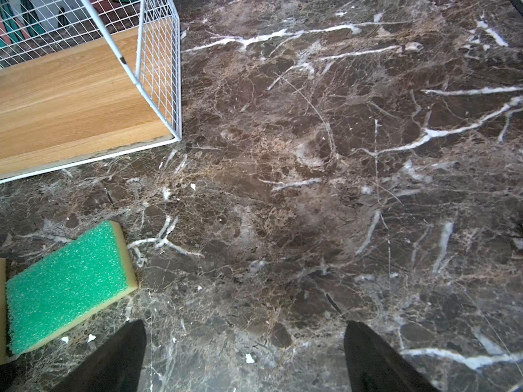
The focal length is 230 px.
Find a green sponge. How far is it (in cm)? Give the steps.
Location: (84, 277)
Opposite edges: (46, 257), (84, 319)
Apparent size = sqrt((84 - 46)^2 + (319 - 257)^2) = 73 px
Physical size: about 7.3 cm
Distance = focal length * physical size / apparent size = 230 * 7.3 / 73 = 23.0 cm
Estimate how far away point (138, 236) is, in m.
0.236
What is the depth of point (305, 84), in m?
0.254
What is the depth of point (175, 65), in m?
0.294
